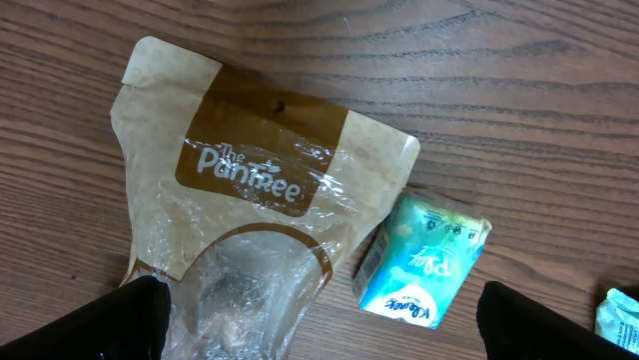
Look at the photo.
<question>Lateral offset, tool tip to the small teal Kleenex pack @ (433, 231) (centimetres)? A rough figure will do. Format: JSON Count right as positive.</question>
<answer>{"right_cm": 6}</answer>
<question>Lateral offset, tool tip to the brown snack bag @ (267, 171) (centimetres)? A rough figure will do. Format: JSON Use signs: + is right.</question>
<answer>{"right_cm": -3}</answer>
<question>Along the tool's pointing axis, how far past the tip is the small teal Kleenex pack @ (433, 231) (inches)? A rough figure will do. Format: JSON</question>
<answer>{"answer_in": 3}</answer>
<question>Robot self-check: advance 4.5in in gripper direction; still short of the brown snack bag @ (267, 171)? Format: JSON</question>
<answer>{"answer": false}</answer>
